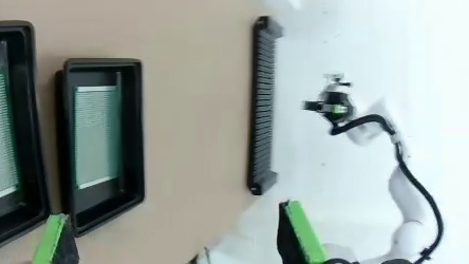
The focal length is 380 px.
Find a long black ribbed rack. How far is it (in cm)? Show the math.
Pixel: (262, 106)
Opposite edges: (261, 195), (267, 16)
Apparent span = sqrt((267 - 261)^2 + (195 - 16)^2) = 179 px
Real span ≈ 47.6 cm
Depth = focal length * real span / apparent span = 380 * 47.6 / 179 = 101.1 cm
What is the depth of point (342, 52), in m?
2.059
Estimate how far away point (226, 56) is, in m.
0.824
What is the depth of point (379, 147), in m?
1.920
